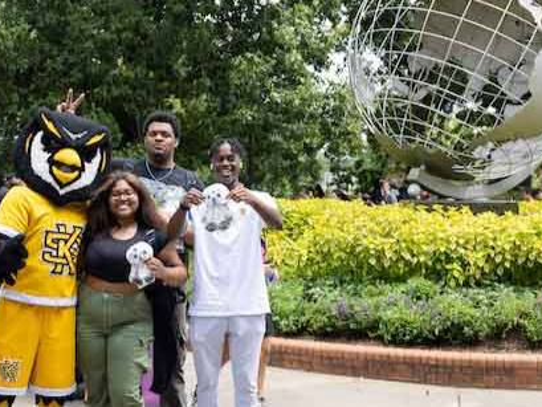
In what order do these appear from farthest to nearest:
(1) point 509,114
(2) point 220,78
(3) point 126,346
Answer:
(2) point 220,78 → (1) point 509,114 → (3) point 126,346

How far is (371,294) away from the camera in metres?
7.82

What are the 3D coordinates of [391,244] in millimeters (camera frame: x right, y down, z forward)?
(1041, 355, 7997)

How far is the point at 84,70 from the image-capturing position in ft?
50.2

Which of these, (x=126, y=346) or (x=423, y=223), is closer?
(x=126, y=346)

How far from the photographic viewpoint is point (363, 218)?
8.77 meters

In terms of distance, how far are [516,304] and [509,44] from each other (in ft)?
16.3

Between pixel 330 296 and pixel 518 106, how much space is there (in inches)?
154

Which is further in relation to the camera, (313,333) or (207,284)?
(313,333)

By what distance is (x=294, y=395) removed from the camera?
630 centimetres

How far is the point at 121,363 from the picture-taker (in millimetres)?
4078

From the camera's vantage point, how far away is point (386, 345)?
7.08 m

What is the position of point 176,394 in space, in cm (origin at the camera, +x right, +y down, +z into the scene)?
(-49, 99, 474)

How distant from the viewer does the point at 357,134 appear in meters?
17.4

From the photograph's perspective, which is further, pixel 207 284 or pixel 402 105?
pixel 402 105

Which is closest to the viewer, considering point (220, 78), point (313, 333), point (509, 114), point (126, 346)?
point (126, 346)

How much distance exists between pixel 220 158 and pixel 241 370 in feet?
3.52

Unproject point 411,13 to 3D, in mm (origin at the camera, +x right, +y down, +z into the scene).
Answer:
(1891, -2553, 12483)

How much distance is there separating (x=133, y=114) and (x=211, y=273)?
38.8 ft

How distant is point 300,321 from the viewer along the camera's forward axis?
7445mm

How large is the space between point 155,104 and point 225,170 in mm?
11146

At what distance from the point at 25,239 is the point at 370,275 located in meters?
4.62

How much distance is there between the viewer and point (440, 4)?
11341mm
